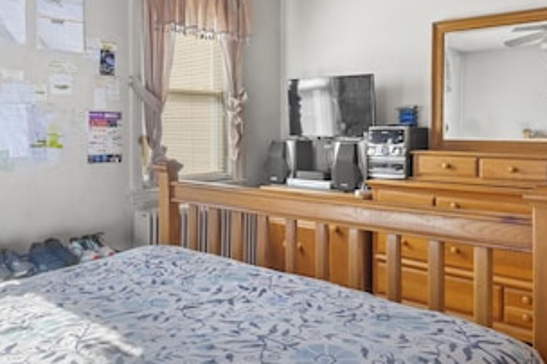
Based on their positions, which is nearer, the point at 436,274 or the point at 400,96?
the point at 436,274

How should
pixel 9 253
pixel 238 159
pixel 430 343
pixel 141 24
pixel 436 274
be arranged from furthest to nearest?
pixel 238 159
pixel 141 24
pixel 9 253
pixel 436 274
pixel 430 343

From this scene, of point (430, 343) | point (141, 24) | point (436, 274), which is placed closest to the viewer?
point (430, 343)

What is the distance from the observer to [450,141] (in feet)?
11.5

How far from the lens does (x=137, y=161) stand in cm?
333

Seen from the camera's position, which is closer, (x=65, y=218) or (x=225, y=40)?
(x=65, y=218)

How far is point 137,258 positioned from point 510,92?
2.47m

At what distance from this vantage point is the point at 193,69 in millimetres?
3737

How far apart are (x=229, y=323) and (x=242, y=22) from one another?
2933mm

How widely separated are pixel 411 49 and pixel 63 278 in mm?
2799

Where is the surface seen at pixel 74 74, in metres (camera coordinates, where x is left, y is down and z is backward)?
(1.11, -0.60, -2.98)

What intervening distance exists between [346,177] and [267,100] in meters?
1.00

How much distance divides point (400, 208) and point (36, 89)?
205 centimetres

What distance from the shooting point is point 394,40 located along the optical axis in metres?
3.78

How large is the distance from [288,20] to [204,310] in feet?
10.9

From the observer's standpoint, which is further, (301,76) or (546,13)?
(301,76)

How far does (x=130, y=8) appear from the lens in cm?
322

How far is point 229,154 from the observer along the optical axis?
3982 mm

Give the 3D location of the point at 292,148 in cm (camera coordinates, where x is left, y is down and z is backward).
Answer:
(-13, -26, -400)

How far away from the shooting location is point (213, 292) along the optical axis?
161 cm

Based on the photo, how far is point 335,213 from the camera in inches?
73.8

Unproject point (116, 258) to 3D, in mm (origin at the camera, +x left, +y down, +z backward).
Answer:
(563, 265, -1981)

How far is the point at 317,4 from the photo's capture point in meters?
4.16
